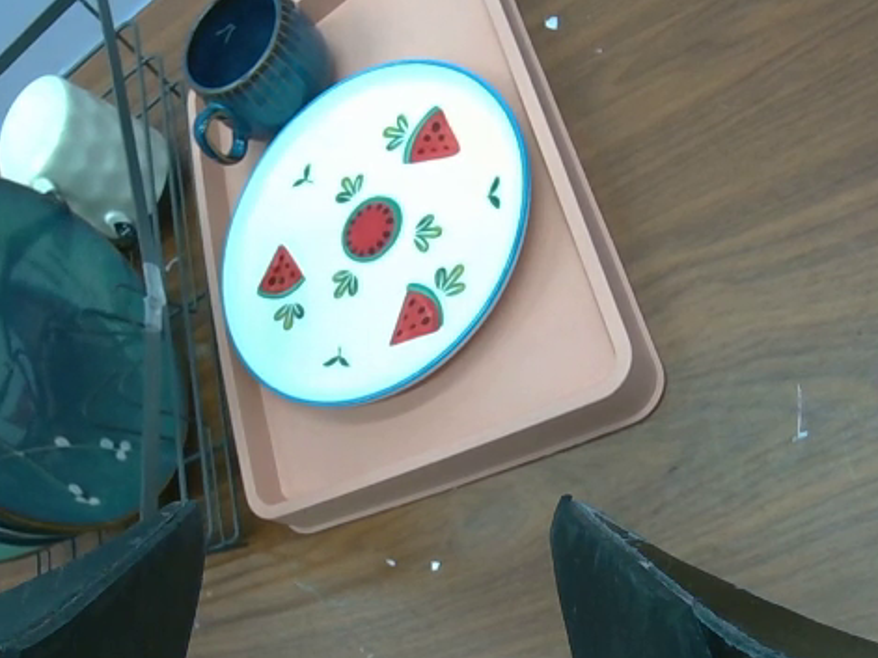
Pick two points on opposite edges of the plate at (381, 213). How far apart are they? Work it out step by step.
Real span ≈ 20.3 cm
Edge pixels: (293, 399), (459, 67)
Apparent span = √((459 - 293)² + (399 - 67)²) = 371 px
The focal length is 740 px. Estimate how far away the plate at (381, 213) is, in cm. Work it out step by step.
Distance from the camera = focal length · real span / apparent span = 740 · 20.3 / 371 = 40.5 cm
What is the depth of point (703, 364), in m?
0.335
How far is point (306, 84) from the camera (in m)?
0.449
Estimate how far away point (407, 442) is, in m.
0.392
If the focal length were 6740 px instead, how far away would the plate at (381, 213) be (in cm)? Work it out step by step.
Distance from the camera = focal length · real span / apparent span = 6740 · 20.3 / 371 = 368.8 cm
